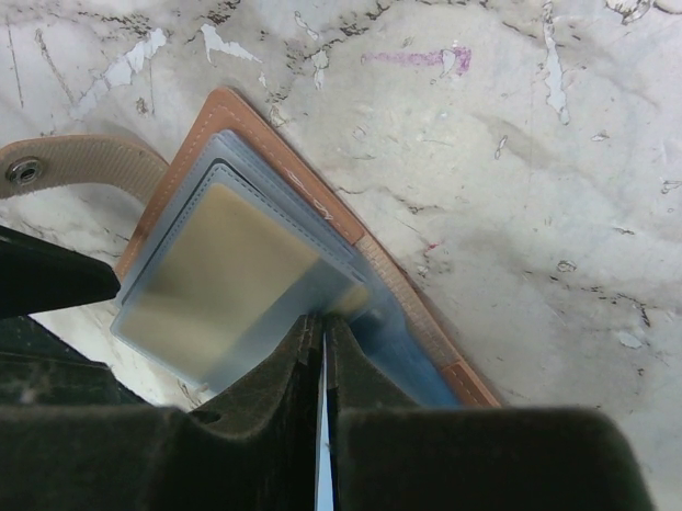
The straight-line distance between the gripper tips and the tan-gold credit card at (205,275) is 0.04 m.
